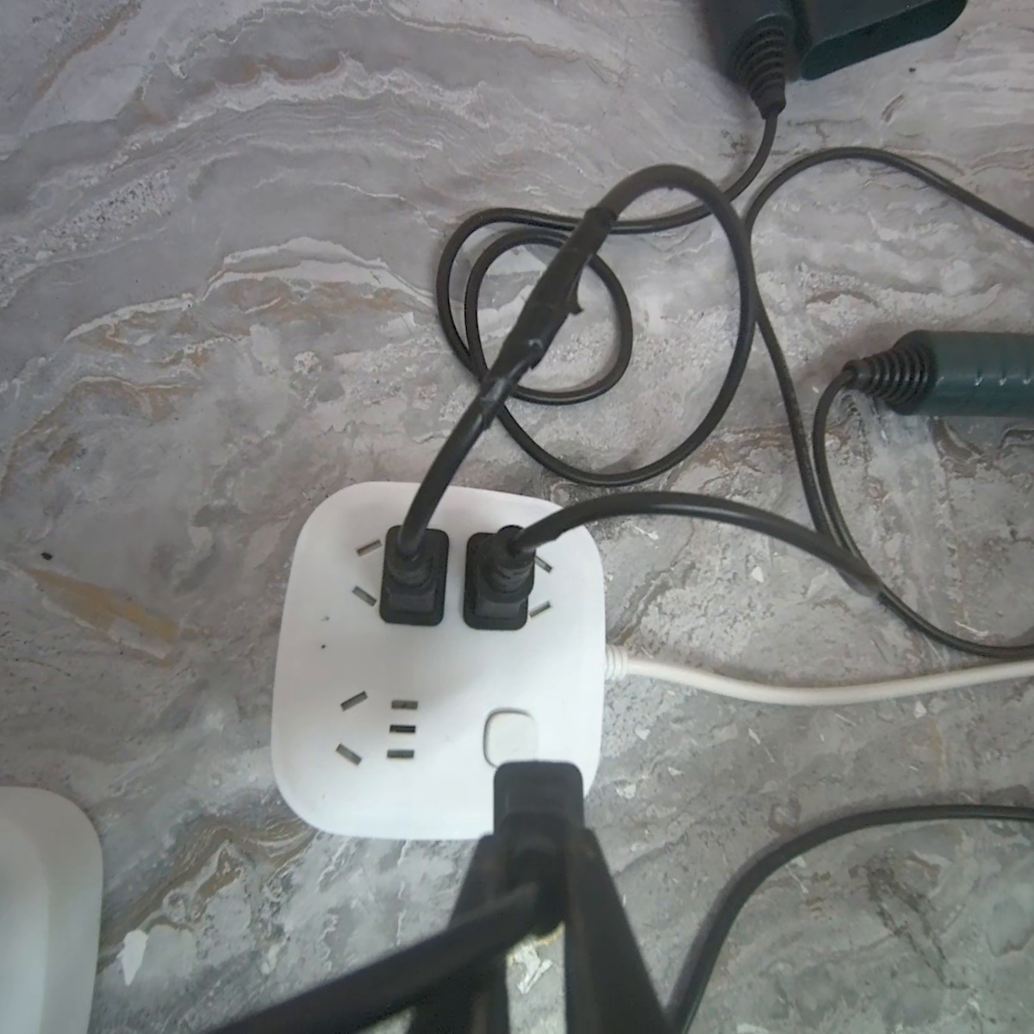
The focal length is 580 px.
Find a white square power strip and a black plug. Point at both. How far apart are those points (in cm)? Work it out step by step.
White square power strip: at (399, 713), depth: about 16.5 cm
Black plug: at (496, 569), depth: about 15.7 cm
Offset across the image: about 4.8 cm
Depth offset = 16.5 - 15.7 = 0.8 cm
Straight-line distance = sqrt(offset across the image^2 + depth offset^2) = sqrt(4.8^2 + 0.8^2) = 4.9 cm
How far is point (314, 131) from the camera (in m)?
0.224
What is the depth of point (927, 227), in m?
0.286
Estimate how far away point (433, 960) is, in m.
0.066
